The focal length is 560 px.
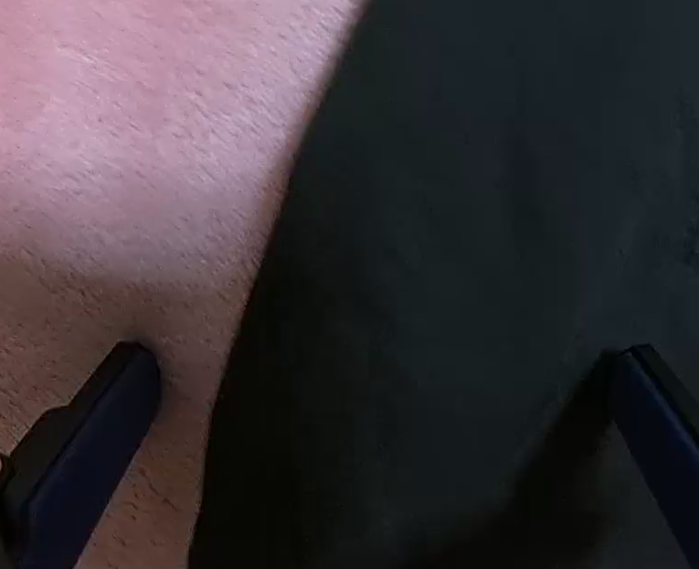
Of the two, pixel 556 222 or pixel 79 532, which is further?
pixel 556 222

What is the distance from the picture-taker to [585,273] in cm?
10.2

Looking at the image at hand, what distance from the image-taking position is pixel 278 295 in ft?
0.319

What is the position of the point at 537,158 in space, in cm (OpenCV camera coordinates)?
(3.4, -2.2, 9.7)

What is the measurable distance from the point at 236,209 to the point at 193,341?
0.081 feet

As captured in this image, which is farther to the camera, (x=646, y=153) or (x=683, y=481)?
(x=646, y=153)

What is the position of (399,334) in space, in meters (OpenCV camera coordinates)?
(0.009, 0.009, 0.099)

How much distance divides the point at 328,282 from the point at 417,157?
1.04 inches

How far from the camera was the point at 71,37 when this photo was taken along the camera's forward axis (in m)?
0.086

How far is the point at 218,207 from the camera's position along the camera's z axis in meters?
0.095

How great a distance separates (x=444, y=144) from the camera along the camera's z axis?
96 millimetres

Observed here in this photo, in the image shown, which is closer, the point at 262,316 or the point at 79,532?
the point at 79,532

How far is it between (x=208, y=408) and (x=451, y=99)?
0.071 meters

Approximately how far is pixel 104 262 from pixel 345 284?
43mm

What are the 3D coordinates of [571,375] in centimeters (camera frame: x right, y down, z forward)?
(4.3, 1.9, 10.5)

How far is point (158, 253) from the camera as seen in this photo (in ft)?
0.310

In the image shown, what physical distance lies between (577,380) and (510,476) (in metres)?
0.023

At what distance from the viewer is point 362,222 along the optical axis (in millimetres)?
96

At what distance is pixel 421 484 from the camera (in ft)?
0.339

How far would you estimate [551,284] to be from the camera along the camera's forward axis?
102 millimetres

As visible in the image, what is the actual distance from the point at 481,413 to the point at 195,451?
54 mm
